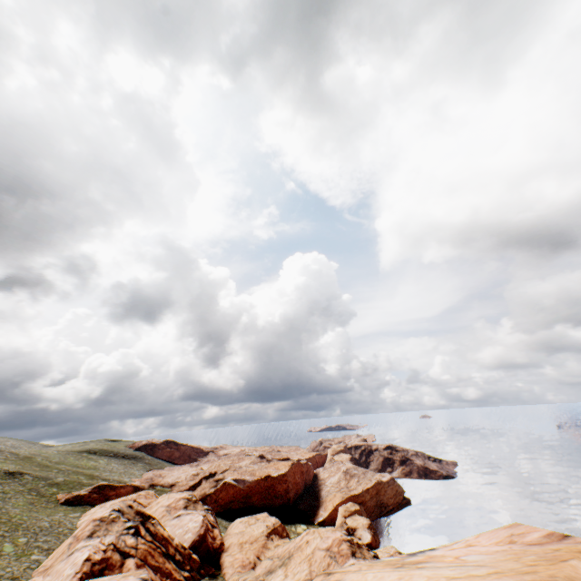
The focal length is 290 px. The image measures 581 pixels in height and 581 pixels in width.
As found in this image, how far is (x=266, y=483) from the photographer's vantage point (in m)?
66.9

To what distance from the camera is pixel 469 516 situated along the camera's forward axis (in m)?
64.2

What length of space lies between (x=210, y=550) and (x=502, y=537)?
46.4m

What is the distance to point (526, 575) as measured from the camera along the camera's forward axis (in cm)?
333

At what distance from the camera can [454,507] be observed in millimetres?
69750

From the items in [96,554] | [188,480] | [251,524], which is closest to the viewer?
[96,554]

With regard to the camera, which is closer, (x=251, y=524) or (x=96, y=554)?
(x=96, y=554)

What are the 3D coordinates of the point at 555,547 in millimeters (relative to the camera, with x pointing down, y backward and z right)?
(4160, -4695, 4277)

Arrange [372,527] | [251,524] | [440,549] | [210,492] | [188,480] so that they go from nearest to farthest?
[440,549] → [251,524] → [372,527] → [210,492] → [188,480]

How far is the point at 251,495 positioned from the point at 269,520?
1716cm

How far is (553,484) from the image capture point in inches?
3140

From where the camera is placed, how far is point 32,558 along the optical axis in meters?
31.3

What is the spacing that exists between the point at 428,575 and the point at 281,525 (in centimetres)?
5588

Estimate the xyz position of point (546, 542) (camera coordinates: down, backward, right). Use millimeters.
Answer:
(4692, -5410, 4776)

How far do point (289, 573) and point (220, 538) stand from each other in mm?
12388

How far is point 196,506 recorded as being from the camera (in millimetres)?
45719

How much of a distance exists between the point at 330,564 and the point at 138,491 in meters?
44.7

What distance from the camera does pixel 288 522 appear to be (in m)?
60.1

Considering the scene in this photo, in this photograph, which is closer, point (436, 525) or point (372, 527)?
point (372, 527)

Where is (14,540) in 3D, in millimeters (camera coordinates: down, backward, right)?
(28949, -33625, -31996)

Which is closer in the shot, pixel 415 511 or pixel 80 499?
pixel 80 499

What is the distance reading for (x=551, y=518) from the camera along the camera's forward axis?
59.9 metres

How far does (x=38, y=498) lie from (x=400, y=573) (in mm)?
67305
